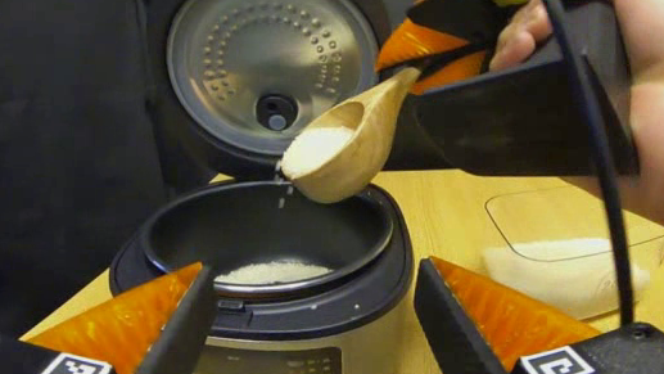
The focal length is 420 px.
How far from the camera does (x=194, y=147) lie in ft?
1.239

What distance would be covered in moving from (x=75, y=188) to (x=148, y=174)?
19.7cm

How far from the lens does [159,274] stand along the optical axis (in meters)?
0.233

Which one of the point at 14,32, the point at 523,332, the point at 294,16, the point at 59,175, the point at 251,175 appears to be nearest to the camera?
the point at 523,332

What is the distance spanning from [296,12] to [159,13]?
4.56 inches

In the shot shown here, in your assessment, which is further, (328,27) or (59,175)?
(59,175)

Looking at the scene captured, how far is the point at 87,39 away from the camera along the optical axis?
0.748 m

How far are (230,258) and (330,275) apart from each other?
0.515 feet

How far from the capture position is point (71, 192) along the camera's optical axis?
0.826m

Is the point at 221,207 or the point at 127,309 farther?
the point at 221,207

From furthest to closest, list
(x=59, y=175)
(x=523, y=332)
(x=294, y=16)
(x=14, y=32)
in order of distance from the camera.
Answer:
(x=59, y=175) → (x=14, y=32) → (x=294, y=16) → (x=523, y=332)

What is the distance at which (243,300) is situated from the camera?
0.214 meters

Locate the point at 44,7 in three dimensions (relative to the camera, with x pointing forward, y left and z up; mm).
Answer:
(642, 636, 403)

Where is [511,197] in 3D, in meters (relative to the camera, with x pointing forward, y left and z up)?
(0.659, -0.308, -0.033)

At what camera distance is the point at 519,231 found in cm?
53.8

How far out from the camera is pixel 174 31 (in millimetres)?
298

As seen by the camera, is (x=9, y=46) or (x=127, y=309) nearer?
(x=127, y=309)

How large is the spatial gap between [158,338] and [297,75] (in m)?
0.296

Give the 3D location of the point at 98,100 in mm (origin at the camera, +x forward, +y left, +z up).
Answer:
(815, 544, 200)

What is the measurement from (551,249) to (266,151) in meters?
0.350

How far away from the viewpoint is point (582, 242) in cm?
43.5

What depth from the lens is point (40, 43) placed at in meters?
0.668

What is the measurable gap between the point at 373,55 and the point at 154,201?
844mm
